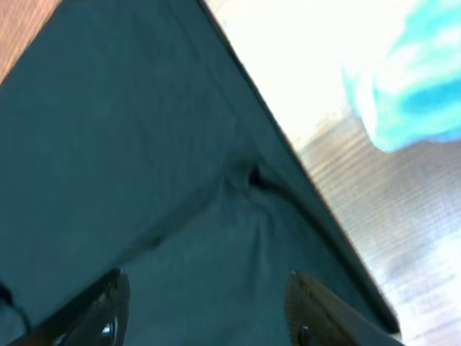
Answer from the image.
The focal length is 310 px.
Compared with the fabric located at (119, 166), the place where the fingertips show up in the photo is lower.
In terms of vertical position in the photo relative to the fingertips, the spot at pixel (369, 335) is further down.
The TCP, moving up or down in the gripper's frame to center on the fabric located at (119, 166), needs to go 0.034 metres down.
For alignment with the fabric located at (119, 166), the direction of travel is left.
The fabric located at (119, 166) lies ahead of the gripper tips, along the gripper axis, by 0.169 metres.
